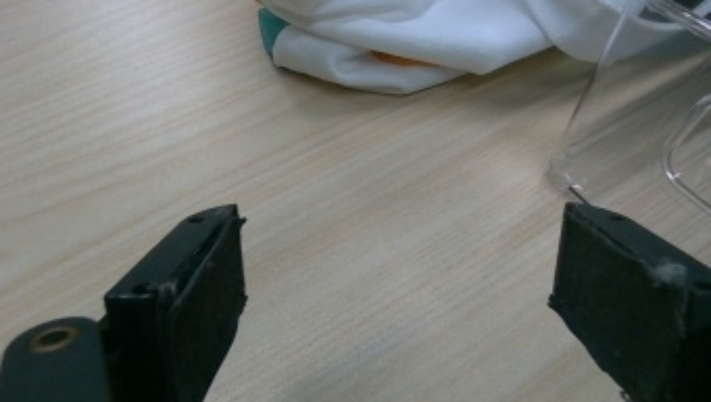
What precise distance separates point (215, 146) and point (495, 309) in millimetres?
128

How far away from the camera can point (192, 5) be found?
0.25 metres

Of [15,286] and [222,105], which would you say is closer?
[15,286]

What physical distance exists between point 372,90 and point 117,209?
4.64 inches

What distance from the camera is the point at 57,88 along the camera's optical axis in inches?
8.47

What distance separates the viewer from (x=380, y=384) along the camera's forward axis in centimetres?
13.6

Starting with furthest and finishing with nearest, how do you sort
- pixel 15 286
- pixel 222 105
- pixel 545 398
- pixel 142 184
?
pixel 222 105 → pixel 142 184 → pixel 15 286 → pixel 545 398

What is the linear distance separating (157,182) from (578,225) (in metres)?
0.15

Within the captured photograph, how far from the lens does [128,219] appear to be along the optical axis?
0.17 metres

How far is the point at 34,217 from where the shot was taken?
0.567 feet

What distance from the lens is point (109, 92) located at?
0.21m

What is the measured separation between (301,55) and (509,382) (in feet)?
0.50

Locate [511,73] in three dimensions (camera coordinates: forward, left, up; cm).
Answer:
(21.5, -7.5, 6.1)

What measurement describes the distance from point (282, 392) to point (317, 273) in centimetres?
4.0

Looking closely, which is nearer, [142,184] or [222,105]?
[142,184]

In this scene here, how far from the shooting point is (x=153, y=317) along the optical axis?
0.212 ft

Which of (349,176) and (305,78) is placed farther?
(305,78)

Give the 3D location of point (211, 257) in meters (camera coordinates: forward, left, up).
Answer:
(0.080, 0.025, -0.010)

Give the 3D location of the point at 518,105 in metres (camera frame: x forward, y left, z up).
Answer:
(0.203, -0.074, 0.043)

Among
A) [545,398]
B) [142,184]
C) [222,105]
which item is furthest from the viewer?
[222,105]

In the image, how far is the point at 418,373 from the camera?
0.14 metres

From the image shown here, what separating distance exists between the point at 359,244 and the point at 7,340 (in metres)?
0.12

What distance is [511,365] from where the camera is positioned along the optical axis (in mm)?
138
